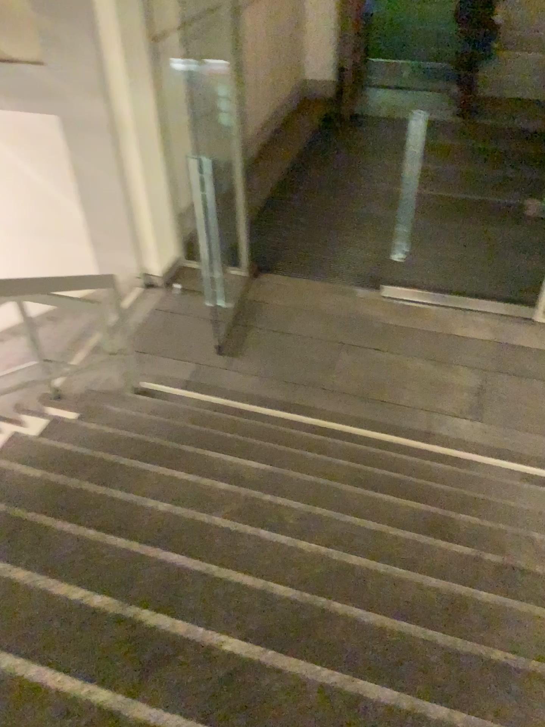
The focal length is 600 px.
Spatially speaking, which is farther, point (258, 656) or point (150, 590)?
point (150, 590)

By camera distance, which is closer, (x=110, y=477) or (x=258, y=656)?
(x=258, y=656)

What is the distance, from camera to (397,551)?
2.44 metres

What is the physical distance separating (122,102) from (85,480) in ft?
9.97

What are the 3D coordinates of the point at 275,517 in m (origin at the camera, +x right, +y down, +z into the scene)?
(0.02, 0.70, 2.61)

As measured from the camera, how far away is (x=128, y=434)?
3289 mm

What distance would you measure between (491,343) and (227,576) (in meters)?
3.37

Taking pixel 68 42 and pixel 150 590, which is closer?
pixel 150 590

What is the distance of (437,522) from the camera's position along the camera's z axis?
2725 mm

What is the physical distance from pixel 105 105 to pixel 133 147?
14.2 inches

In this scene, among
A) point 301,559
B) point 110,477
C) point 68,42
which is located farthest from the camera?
point 68,42

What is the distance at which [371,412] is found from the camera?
4141 millimetres

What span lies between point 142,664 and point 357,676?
611 millimetres

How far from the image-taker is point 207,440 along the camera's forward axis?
3.38 meters

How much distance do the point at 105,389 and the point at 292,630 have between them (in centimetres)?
249

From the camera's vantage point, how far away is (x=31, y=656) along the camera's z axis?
1.67 meters

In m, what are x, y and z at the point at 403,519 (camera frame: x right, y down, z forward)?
(0.60, 0.74, 2.72)

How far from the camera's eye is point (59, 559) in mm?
2107

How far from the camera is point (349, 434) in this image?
378 cm

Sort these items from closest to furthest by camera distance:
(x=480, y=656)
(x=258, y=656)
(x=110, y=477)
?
(x=258, y=656) < (x=480, y=656) < (x=110, y=477)

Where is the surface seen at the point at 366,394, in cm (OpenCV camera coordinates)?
(68, 28, 432)

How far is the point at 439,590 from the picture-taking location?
7.18 ft

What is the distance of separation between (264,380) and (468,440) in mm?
1479
